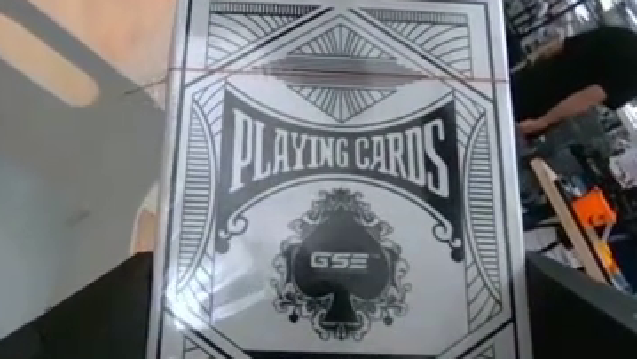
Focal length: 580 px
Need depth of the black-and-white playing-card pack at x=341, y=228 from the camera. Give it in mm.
97 mm.

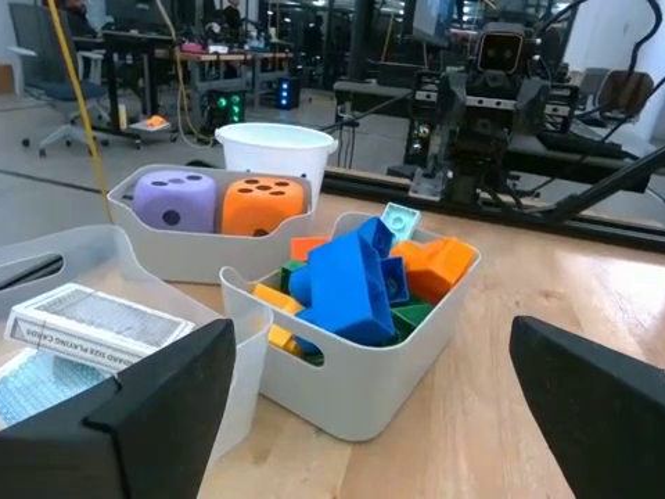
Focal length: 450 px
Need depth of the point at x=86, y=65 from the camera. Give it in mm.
3909 mm.

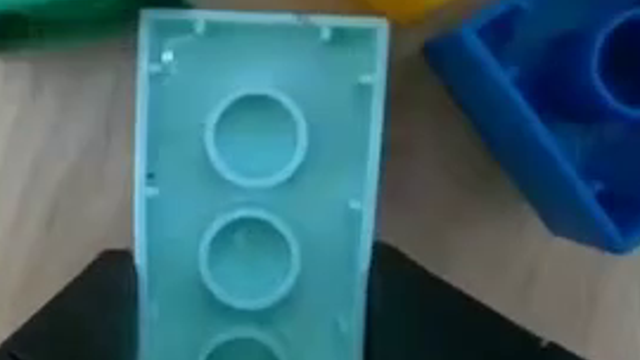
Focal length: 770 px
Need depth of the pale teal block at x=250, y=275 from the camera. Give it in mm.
97 mm.

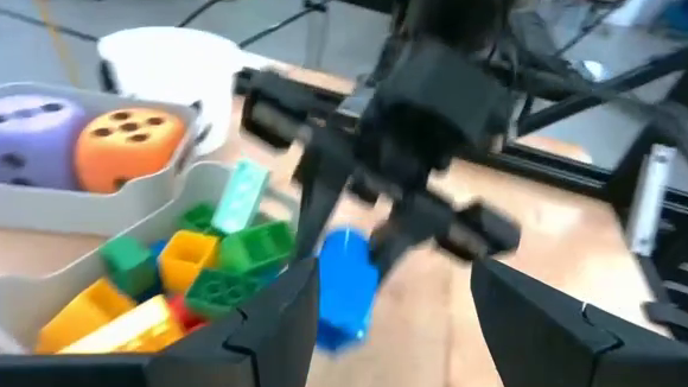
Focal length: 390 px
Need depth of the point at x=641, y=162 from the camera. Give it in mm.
518 mm.

